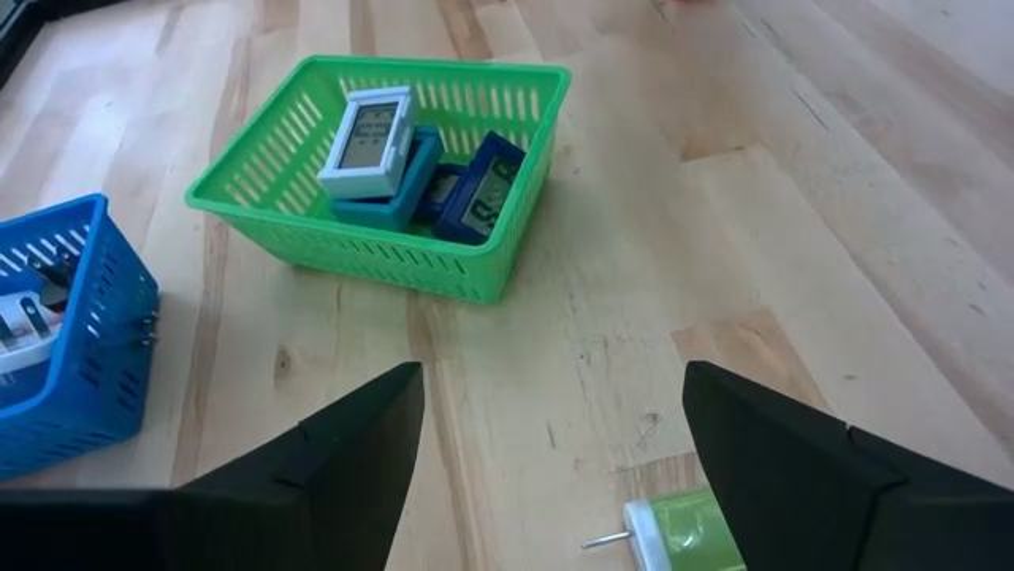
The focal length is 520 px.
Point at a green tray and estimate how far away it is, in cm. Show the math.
Position in the image: (259, 189)
Edges: (349, 273), (394, 59)
Size in pixels = sqrt((394 - 349)^2 + (273 - 59)^2) = 219 px
True size: about 11.2 cm
Depth = focal length * true size / size in pixels = 520 * 11.2 / 219 = 26.6 cm
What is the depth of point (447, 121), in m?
0.269
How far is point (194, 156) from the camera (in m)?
0.340
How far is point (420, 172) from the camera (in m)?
0.249
